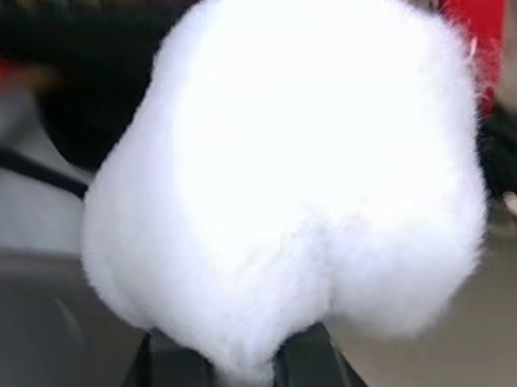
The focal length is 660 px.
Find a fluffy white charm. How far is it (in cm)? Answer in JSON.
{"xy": [291, 155], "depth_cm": 7.6}
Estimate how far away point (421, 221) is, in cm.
8.0
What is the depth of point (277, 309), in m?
0.071
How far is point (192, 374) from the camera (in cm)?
7.1
